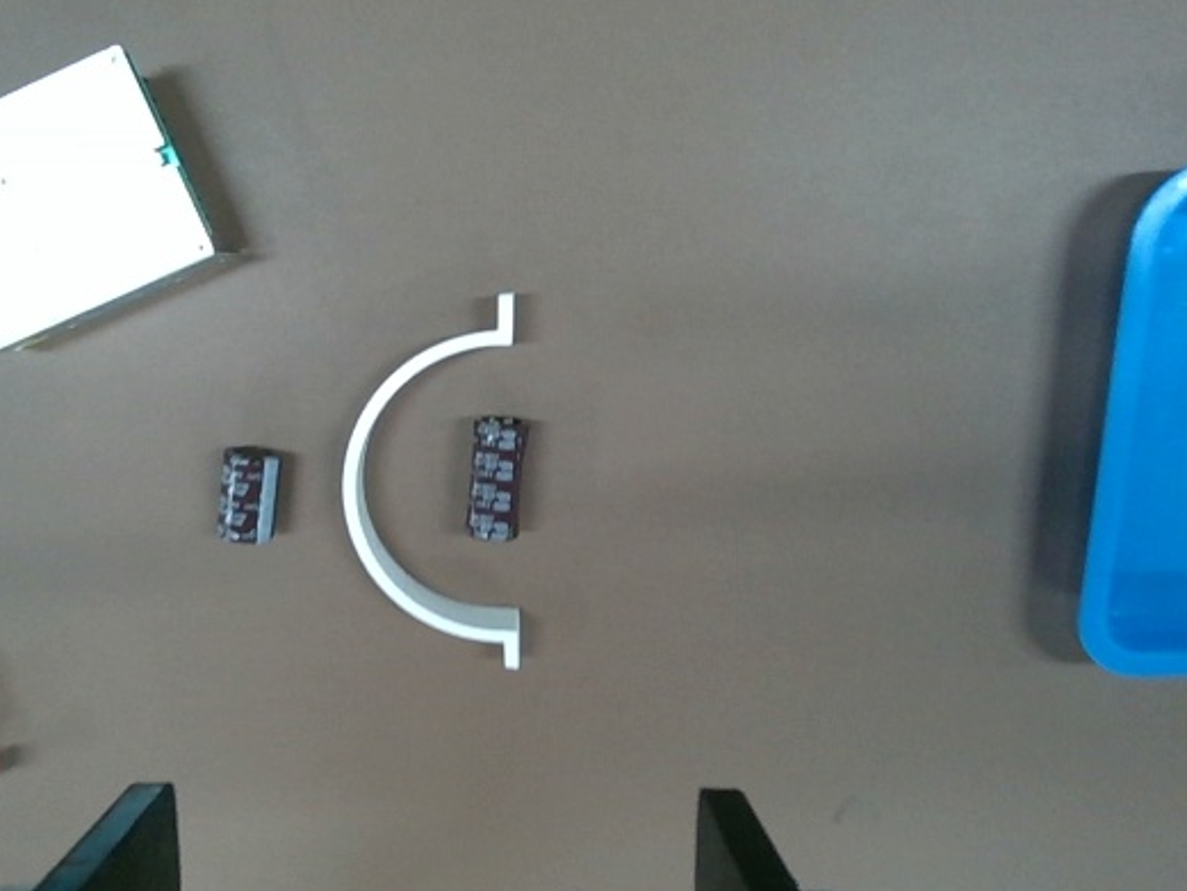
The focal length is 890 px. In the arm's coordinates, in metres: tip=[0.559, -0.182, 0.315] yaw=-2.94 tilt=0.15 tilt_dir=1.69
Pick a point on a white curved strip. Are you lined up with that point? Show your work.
White curved strip: pixel (463, 618)
Spot straight below the gripper: (479, 489)
Error right in the picture: about -0.010 m
Error up in the picture: about -0.075 m
Picture right, in the arm's axes = (cos(yaw), sin(yaw)) = (cos(-2.94), sin(-2.94)) = (-0.980, -0.200)
Picture up, in the arm's axes = (-sin(yaw), cos(yaw)) = (0.200, -0.980)
Move = error right * picture right + error up * picture up = -0.010 * (-0.980, -0.200) + (-0.075) * (0.200, -0.980) = (-0.005, 0.075) m
Target = tip + move = (0.559, -0.182) + (-0.005, 0.075) = (0.554, -0.107) m
Distance to move = sqrt((-0.005)^2 + 0.075^2) = 0.075 m
Lined up (within 0.02 m)? 0.075 >= 0.02, so no
